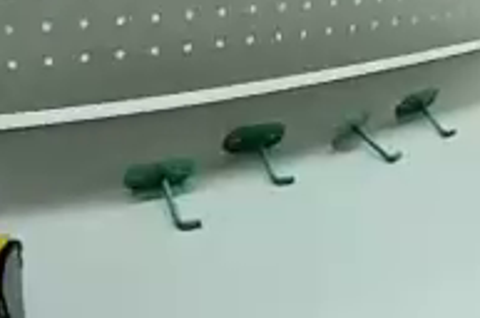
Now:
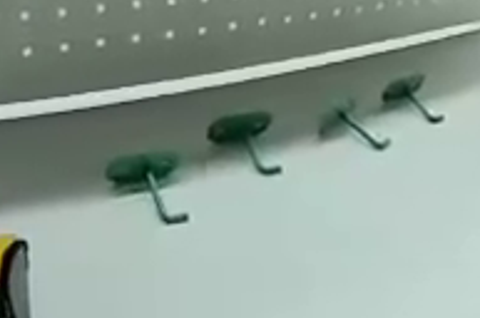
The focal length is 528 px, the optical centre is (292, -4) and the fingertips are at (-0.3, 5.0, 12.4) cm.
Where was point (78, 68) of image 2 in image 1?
[97, 78]
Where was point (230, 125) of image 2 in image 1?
[245, 135]
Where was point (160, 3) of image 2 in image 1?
[178, 17]
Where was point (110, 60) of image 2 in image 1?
[129, 71]
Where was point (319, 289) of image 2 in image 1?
[327, 296]
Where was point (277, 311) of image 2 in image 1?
[285, 317]
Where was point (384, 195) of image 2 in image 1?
[395, 207]
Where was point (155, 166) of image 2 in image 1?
[170, 174]
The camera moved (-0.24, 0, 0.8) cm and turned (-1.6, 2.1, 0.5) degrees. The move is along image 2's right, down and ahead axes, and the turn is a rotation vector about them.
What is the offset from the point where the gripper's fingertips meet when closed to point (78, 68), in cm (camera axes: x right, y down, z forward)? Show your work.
Match in image 1: (97, 78)
Lens distortion: too large to triangulate
Depth by eye ≈ 34.2 cm
Right of the camera ≈ -14.8 cm
Down from the camera ≈ 5.0 cm
Offset = (right, down, depth) − fingertips = (-14.8, 5.0, 34.2) − (-0.3, 5.0, 12.4) = (-14.5, 0.0, 21.8) cm
Between the fingers? no
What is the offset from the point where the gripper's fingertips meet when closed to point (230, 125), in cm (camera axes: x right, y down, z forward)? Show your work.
Match in image 1: (245, 135)
Lens distortion: small
Without the rotation = (245, 135) rotated by (1.6, -2.1, -0.5) degrees = (227, 120)
Parallax in y = 120 − 125 = -5 px, too small to triangulate
Depth by eye ≈ 33.9 cm
Right of the camera ≈ -4.1 cm
Down from the camera ≈ 8.5 cm
Offset = (right, down, depth) − fingertips = (-4.1, 8.5, 33.9) − (-0.3, 5.0, 12.4) = (-3.8, 3.5, 21.5) cm
Between the fingers? no
